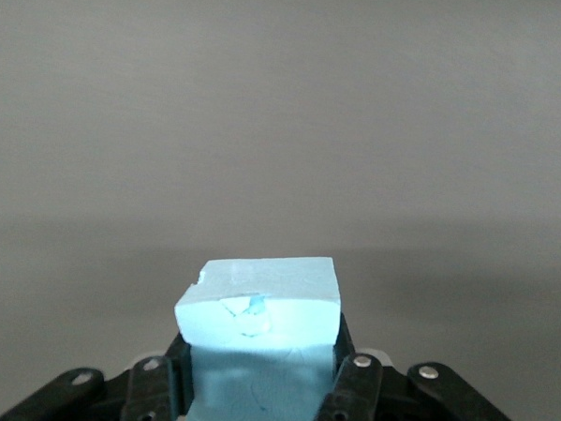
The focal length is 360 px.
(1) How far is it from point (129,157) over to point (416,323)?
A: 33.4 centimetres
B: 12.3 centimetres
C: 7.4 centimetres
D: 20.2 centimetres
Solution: A
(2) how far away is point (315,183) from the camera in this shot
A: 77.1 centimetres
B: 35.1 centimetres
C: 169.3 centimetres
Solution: B
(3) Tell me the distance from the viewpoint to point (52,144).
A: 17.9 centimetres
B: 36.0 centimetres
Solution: B
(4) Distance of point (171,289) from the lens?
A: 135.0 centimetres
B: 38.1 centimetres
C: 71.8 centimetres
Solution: B
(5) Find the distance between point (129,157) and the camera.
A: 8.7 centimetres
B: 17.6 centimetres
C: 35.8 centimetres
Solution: C
